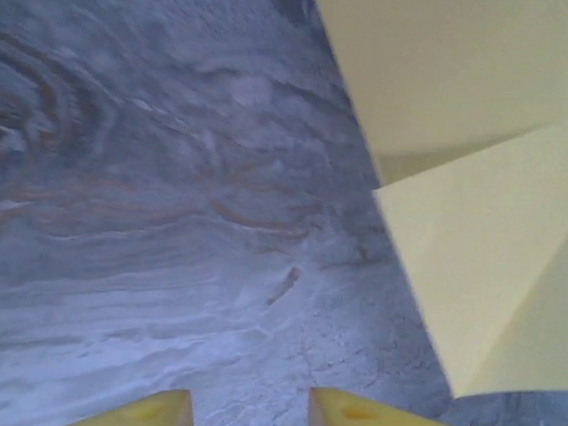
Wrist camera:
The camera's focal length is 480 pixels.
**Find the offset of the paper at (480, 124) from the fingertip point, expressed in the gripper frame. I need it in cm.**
right: 8.7; up: 3.2; forward: 11.1

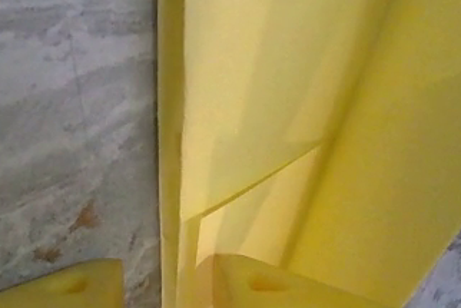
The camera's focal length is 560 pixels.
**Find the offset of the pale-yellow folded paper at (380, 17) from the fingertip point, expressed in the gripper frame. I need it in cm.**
right: 4.1; up: 3.5; forward: 3.3

